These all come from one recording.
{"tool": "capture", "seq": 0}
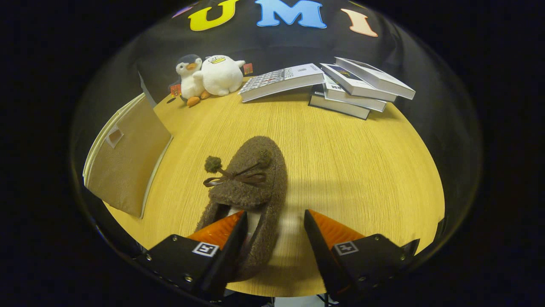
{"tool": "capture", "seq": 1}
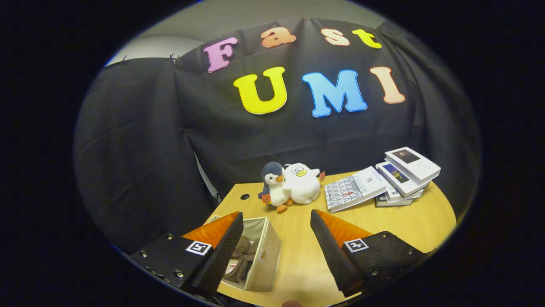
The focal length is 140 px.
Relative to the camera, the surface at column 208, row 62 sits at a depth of 27.5 in.
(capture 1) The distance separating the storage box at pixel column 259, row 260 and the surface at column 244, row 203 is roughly 19.3 in.
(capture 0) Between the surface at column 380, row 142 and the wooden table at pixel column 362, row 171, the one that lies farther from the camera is the surface at column 380, row 142.
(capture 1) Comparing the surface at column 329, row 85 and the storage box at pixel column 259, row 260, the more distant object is the surface at column 329, row 85.
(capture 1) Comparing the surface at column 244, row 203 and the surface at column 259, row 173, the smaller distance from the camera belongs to the surface at column 244, row 203.
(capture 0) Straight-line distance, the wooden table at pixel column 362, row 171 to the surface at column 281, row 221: 6.8 in.
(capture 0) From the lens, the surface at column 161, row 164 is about 10.5 in away.
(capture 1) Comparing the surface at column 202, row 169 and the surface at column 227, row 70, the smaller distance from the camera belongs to the surface at column 227, row 70.
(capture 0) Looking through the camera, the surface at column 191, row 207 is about 8.0 in away.
